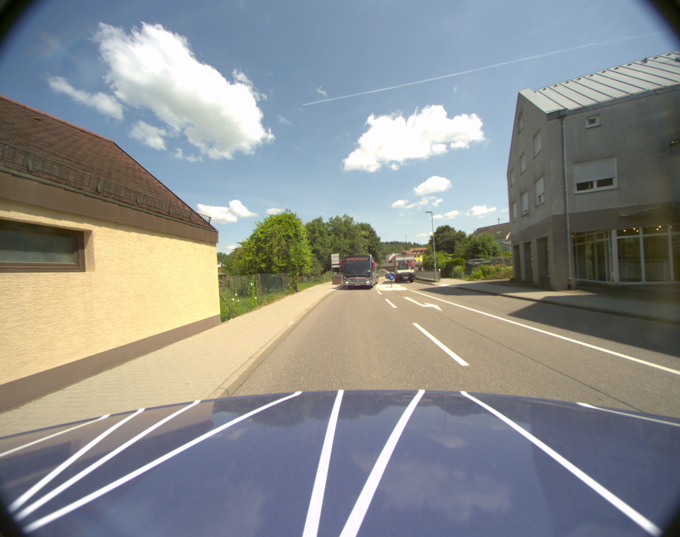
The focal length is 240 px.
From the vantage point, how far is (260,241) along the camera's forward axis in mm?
15987

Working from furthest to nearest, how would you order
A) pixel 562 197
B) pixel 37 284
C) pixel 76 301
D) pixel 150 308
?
pixel 562 197 → pixel 150 308 → pixel 76 301 → pixel 37 284

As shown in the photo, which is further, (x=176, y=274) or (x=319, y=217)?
(x=319, y=217)

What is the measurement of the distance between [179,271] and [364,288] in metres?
18.6

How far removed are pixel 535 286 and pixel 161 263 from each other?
1806 cm

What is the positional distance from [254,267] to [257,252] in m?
1.15

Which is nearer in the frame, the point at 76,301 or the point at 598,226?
the point at 76,301

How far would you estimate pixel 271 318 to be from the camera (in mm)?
7932

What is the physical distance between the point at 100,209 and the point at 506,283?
21953mm

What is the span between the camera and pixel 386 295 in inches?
626

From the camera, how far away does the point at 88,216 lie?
3.40 m

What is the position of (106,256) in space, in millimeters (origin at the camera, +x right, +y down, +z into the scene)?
(-3632, -220, 3692)

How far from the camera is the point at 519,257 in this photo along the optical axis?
18.7 metres

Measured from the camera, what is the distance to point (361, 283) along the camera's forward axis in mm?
20886

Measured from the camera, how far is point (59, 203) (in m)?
3.07

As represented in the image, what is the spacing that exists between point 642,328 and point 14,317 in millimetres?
11777

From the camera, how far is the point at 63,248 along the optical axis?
10.7 ft

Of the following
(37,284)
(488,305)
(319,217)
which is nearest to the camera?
(37,284)

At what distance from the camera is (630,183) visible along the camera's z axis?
1044 cm

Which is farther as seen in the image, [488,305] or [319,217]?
[319,217]

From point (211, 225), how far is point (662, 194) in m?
17.8

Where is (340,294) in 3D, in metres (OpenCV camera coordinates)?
(-0.04, 1.70, 17.21)

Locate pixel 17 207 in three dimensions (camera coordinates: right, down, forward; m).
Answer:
(-3.65, -0.72, 2.69)
